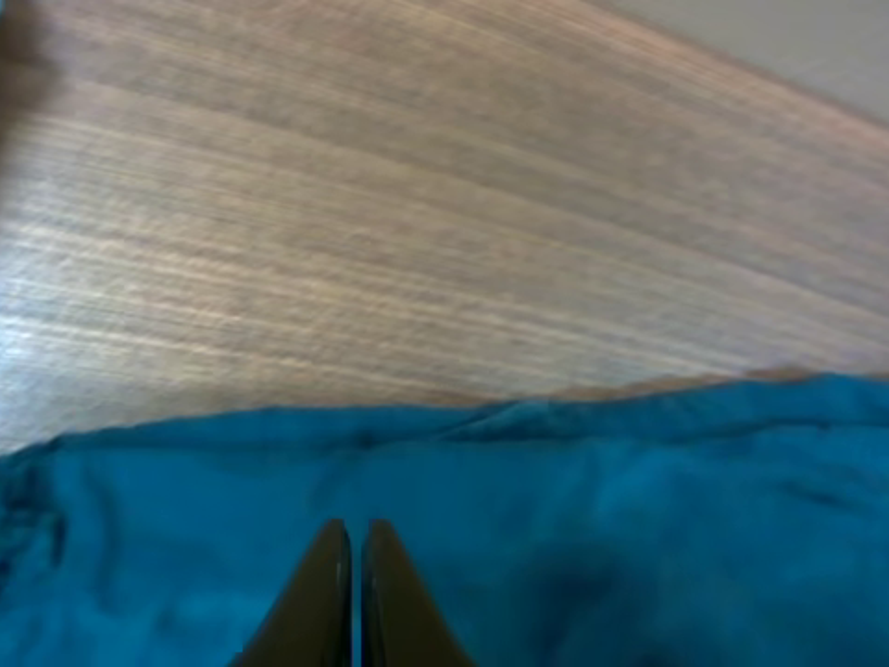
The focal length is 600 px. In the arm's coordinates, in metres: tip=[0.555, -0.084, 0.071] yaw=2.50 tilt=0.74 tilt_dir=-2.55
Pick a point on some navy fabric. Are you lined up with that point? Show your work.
Navy fabric: pixel (708, 527)
Spot straight below the gripper: (279, 516)
Gap right in the image ≈ 0.152 m
Gap up in the image ≈ -0.005 m
Image right, in the arm's axes = (cos(yaw), sin(yaw)) = (cos(2.50), sin(2.50)) = (-0.801, 0.598)
Image up, in the arm's axes = (-sin(yaw), cos(yaw)) = (-0.598, -0.801)
Move = gap right × image right + gap up × image up = 0.152 × (-0.801, 0.598) + (-0.005) × (-0.598, -0.801) = (-0.119, 0.095) m
Target = tip + move = (0.555, -0.084) + (-0.119, 0.095) = (0.436, 0.011) m
Length of the move = √((-0.119)² + 0.095²) = 0.152 m
Lined up (within 0.02 m)? 0.152 ≥ 0.02, so no
